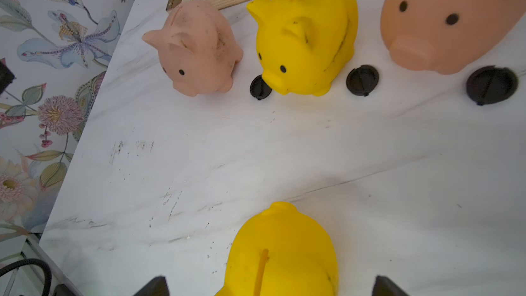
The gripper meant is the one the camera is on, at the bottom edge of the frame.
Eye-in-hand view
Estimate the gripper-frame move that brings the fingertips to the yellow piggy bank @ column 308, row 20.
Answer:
33 mm right, 114 mm up and 160 mm forward
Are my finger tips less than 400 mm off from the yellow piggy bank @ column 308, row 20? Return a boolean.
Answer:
true
